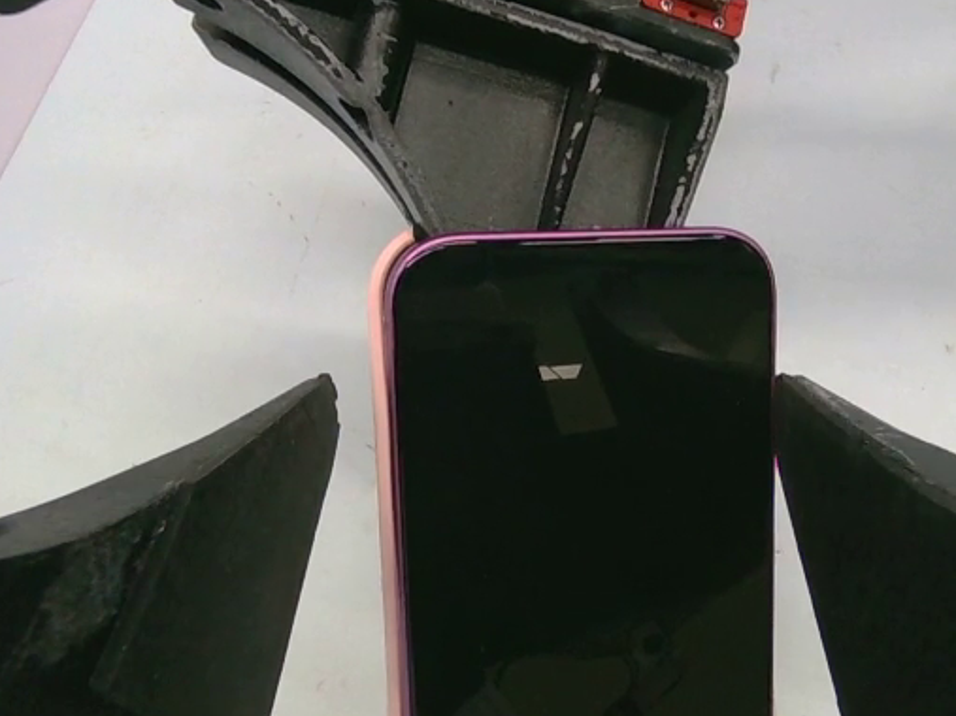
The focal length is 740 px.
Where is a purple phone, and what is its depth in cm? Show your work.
Pixel: (576, 451)
Endpoints: (379, 487), (772, 487)
Apparent size = 772 - 379 = 393 px
True size: about 7.0 cm
Depth = focal length * true size / apparent size = 740 * 7.0 / 393 = 13.2 cm
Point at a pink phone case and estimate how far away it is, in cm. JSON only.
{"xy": [387, 494], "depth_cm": 12.1}
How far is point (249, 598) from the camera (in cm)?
10.6
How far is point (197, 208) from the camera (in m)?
0.440
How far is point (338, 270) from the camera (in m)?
0.381
